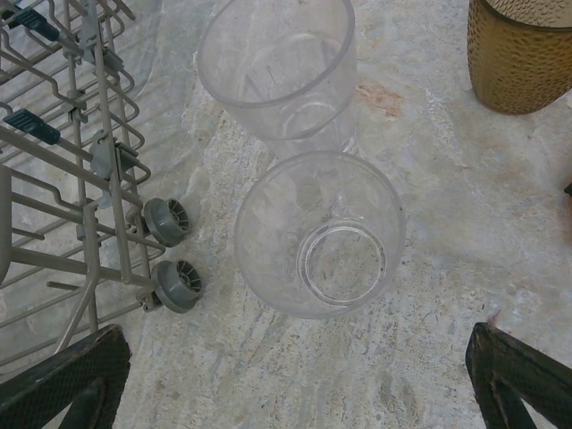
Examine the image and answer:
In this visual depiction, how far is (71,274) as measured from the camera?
0.913 ft

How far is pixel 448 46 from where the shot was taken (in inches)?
9.65

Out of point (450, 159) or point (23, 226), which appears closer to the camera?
point (450, 159)

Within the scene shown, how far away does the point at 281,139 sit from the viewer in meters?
0.198

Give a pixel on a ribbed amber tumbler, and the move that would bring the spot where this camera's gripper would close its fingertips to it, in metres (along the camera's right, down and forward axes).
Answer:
(523, 54), offset (0.106, -0.109, 0.064)

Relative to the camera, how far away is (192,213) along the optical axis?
10.37 inches

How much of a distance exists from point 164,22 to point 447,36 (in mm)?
268

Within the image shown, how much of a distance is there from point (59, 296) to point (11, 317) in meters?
0.049

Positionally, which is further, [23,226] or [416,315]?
[23,226]

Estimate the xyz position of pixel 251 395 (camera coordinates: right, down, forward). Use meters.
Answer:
(-0.023, 0.108, 0.207)

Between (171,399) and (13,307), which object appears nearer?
(171,399)

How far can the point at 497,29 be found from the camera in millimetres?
157

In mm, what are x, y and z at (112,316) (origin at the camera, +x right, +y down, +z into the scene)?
(-129, 74, 252)

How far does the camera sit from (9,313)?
28.5 centimetres

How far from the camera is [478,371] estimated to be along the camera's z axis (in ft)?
0.289

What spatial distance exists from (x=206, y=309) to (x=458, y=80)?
229mm

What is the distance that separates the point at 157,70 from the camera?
32.9 cm

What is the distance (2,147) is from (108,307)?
0.231 m
